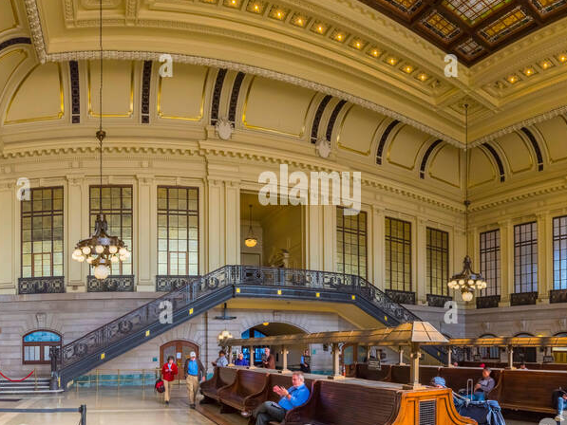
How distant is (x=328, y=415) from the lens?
27.8 feet

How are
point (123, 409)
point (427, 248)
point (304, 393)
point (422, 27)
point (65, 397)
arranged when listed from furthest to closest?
point (427, 248)
point (422, 27)
point (65, 397)
point (123, 409)
point (304, 393)

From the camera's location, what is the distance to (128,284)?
72.7ft

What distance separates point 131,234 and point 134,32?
6661 millimetres

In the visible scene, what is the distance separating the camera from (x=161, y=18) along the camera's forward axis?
63.6 ft

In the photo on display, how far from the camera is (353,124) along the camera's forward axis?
85.7 ft

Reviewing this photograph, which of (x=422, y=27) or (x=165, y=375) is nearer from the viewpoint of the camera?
(x=165, y=375)

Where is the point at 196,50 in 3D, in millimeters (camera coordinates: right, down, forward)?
(-2621, -4877, 20542)

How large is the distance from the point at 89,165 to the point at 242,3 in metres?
7.61

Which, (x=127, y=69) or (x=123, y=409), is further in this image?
(x=127, y=69)

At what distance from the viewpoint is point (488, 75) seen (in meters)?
22.9

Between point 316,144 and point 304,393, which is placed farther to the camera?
point 316,144

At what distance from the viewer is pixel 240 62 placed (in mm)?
21109

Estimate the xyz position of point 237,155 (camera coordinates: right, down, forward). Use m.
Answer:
(-1.59, -2.01, 23.77)

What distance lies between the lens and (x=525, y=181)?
28.2 metres

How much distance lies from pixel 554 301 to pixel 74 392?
18.3 metres

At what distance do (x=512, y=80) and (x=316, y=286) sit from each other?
10.1 meters

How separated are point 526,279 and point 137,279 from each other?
52.8ft

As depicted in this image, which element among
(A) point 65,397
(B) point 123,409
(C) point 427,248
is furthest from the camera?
(C) point 427,248

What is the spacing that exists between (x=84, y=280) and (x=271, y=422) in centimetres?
1378

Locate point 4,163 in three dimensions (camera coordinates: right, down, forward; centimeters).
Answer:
(-923, -160, 2267)

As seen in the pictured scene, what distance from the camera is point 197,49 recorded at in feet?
67.4

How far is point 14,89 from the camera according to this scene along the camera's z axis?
22.0 m
